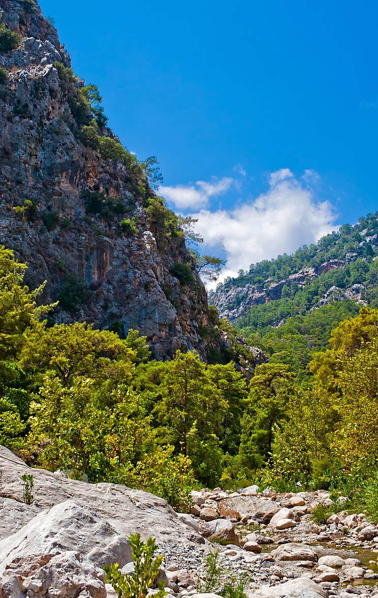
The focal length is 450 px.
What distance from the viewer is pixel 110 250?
223 ft

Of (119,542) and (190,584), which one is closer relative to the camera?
(119,542)

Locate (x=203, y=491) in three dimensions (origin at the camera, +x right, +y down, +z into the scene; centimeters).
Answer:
(83, 1139, 2681)

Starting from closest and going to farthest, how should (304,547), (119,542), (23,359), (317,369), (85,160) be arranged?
(119,542)
(304,547)
(23,359)
(317,369)
(85,160)

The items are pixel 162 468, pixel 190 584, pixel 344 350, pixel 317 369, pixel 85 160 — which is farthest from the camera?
pixel 85 160

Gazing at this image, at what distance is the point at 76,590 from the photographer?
4.61m

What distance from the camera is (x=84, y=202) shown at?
70.7m

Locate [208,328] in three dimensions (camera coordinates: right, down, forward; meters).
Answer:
(3.38, 5.16, 79.17)

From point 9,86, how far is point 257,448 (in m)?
61.1

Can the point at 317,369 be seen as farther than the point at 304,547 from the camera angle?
Yes

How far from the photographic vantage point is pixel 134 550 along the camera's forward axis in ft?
16.1

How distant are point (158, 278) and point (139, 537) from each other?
6626 centimetres

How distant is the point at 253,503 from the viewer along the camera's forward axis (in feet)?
74.3

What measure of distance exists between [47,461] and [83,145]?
67.6 meters

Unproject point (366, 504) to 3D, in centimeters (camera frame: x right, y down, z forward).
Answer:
(706, 816, 1818)

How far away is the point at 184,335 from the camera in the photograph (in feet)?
221

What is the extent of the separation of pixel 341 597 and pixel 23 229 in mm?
58800

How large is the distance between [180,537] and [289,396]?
2937 centimetres

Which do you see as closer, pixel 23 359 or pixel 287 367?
pixel 23 359

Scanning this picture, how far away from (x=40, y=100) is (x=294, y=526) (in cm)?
6889

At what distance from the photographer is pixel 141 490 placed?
555 inches

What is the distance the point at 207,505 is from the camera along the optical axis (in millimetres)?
22141

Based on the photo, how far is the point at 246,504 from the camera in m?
22.7
